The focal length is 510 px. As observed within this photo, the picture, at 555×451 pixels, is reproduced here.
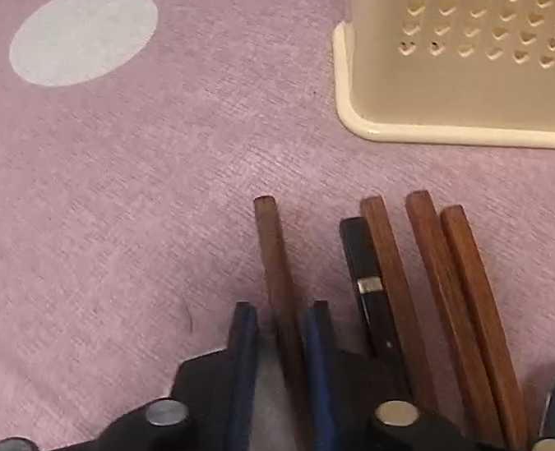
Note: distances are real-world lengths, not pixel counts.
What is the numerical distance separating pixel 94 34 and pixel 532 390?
20.7 centimetres

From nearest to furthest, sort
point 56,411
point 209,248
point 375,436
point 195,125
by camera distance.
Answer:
point 375,436 → point 56,411 → point 209,248 → point 195,125

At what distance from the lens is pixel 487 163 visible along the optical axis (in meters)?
0.156

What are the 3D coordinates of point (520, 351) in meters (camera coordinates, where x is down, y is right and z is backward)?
(0.036, 0.067, -0.125)

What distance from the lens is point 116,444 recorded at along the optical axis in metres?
0.069

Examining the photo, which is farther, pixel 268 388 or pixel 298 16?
pixel 298 16

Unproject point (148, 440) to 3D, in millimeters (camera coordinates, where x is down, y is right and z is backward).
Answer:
(33, -20, -71)

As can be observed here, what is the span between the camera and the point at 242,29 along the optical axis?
19.1 cm

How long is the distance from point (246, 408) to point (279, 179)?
84 mm

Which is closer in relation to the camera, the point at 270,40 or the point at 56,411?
the point at 56,411

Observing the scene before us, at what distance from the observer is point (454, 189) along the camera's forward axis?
0.497ft

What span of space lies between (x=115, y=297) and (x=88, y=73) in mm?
96

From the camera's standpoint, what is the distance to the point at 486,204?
14.8 cm

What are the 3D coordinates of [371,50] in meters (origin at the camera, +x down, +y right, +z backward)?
(-0.049, 0.027, -0.135)

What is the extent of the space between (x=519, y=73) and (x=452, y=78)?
21mm

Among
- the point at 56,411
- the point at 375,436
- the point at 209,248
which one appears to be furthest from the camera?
the point at 209,248

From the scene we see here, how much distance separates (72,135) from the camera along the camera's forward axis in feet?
0.543

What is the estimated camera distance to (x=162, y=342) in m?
0.130

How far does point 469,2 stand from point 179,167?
0.326 feet

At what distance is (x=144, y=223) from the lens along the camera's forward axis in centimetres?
14.7

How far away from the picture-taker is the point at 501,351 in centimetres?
12.0

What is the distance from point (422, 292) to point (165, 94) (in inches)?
4.35

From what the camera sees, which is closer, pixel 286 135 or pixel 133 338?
pixel 133 338
